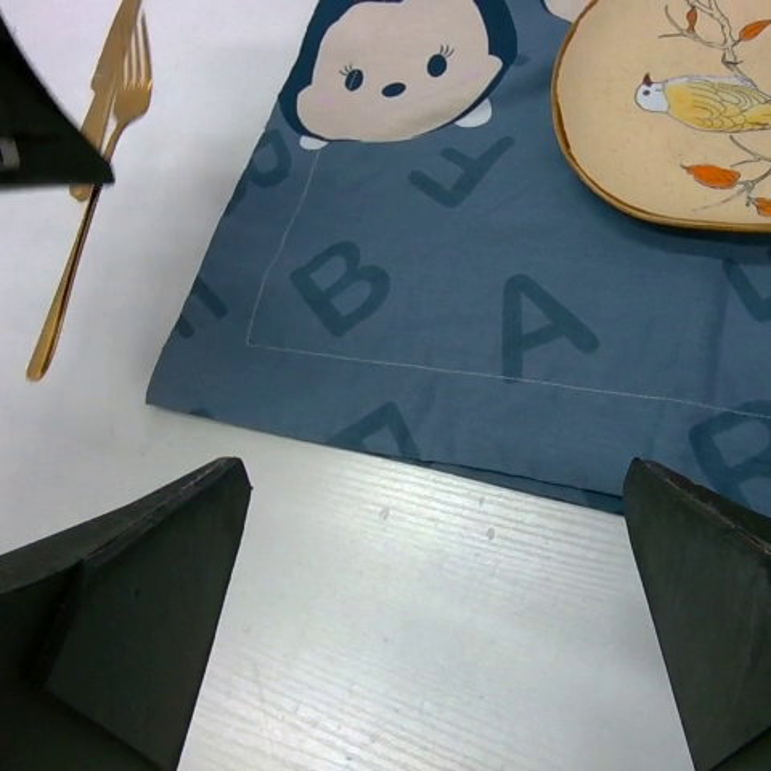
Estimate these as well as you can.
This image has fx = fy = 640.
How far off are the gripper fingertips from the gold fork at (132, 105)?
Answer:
17.2 inches
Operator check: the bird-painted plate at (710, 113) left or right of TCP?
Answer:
right
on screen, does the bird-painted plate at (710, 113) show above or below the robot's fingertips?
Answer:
above
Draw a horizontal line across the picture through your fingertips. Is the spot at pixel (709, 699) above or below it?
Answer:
below
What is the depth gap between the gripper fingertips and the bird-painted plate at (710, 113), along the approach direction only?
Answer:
9.7 inches
